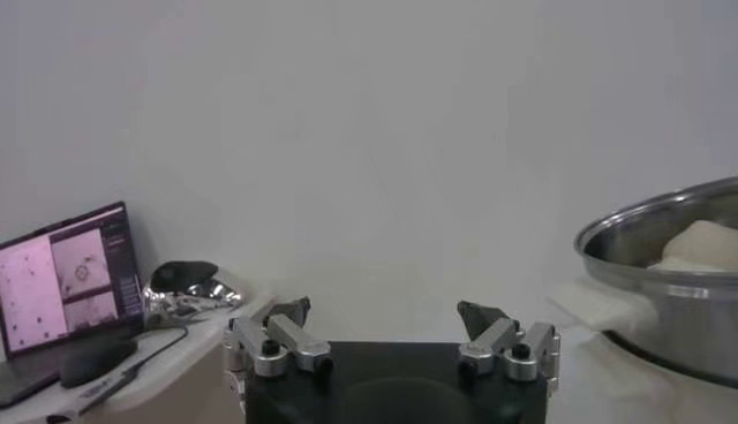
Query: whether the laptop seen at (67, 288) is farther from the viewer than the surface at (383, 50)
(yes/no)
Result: Yes.
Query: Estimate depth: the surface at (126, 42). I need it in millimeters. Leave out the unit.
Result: 680
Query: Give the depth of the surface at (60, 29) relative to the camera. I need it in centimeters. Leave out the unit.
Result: 69.6
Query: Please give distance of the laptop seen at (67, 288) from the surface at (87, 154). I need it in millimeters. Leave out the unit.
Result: 259
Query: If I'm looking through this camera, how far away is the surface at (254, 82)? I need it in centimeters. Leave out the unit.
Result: 65.5
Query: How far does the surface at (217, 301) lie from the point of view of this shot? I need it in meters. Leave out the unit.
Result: 0.643
